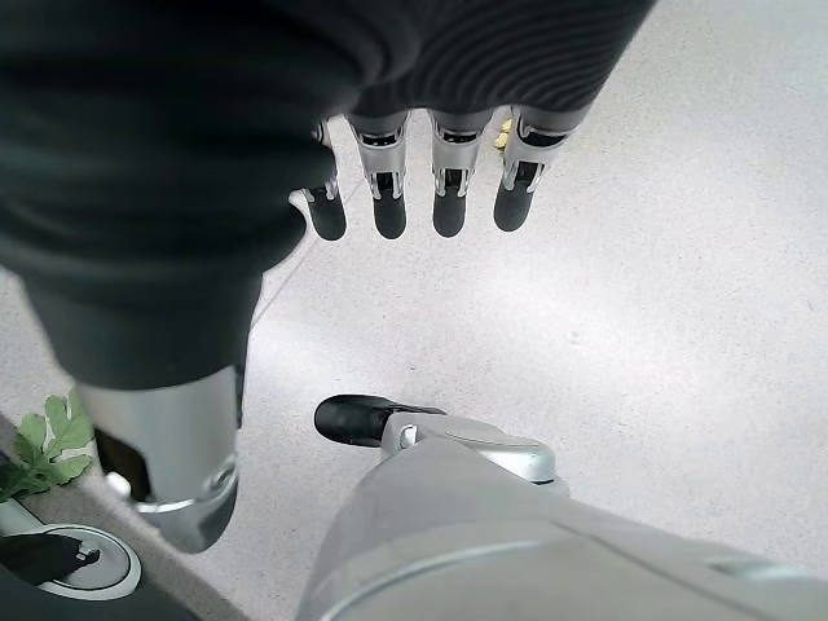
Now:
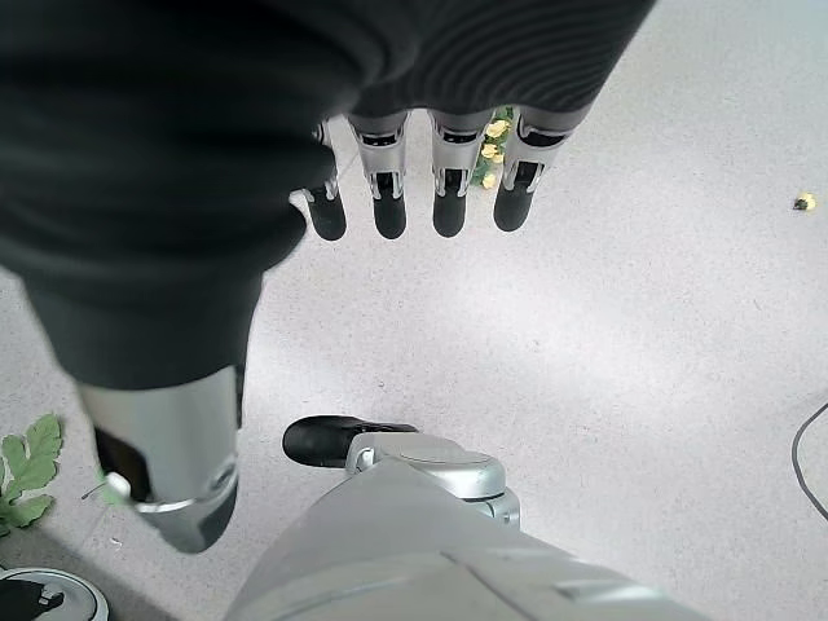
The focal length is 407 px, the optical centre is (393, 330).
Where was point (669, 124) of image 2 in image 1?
[728, 113]
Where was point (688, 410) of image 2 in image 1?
[731, 412]
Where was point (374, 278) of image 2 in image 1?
[410, 260]
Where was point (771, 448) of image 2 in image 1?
[814, 456]
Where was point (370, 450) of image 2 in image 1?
[413, 428]
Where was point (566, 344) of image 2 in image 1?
[605, 337]
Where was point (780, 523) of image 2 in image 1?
[817, 532]
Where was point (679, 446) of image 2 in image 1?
[718, 449]
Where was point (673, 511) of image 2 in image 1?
[707, 514]
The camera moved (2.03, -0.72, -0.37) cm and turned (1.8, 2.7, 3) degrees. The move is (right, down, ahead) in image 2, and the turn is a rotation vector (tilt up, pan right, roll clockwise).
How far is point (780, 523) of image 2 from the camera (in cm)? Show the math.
In image 1: (817, 532)
Lens distortion: too large to triangulate
Estimated depth: about 51.8 cm
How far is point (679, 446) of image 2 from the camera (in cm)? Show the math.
In image 1: (718, 449)
Lens distortion: small
Without the rotation = (718, 449) rotated by (-1.8, -2.7, -3) degrees = (696, 442)
Disparity in x = 696 - 679 = 17 px
Pixels from centre = 696 - 393 = 303 px
Depth = (focal length * move right - pixels from centre * move ahead) / disparity = (407 * 2.03 - 303 * (-0.37)) / 17 = (826.21 - (-112.11)) / 17 = 938.32 / 17 = 55.2 cm
